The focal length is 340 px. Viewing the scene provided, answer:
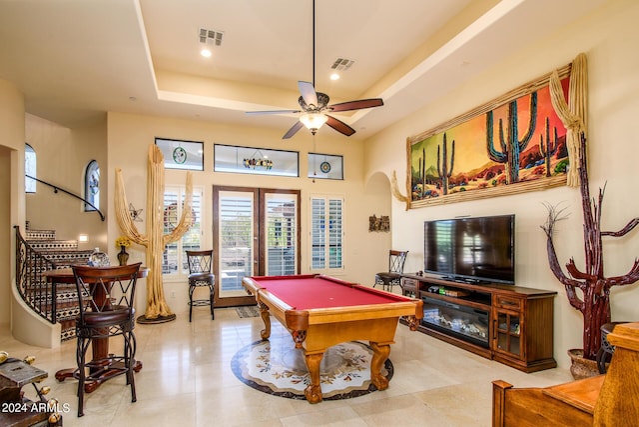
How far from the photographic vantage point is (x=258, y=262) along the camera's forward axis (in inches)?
285

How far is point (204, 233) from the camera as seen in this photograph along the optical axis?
6.82m

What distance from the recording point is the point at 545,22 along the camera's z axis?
3.74 meters

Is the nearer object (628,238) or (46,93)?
(628,238)

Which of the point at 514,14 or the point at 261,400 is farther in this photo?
the point at 514,14

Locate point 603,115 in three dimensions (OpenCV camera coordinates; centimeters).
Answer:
(291, -100, 346)

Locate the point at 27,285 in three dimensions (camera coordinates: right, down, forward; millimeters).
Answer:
(-4336, 1067, 5016)

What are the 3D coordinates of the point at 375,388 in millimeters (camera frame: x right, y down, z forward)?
(538, 1667, 3223)

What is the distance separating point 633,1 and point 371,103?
260cm

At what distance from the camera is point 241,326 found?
17.9 ft

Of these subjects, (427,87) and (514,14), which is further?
(427,87)

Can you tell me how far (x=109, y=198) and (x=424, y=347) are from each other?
590cm

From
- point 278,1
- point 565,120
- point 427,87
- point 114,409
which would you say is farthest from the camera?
point 427,87

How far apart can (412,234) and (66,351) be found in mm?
5554

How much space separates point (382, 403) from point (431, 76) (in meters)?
4.27

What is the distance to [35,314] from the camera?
457cm

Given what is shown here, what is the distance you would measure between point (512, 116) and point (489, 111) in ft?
1.26

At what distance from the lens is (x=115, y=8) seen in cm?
346

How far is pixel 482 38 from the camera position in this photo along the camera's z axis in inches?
157

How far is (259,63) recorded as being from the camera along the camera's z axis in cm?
573

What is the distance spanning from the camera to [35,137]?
25.3ft

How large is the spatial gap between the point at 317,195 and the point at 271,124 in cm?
187

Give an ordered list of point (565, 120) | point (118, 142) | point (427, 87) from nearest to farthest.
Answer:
point (565, 120) < point (427, 87) < point (118, 142)
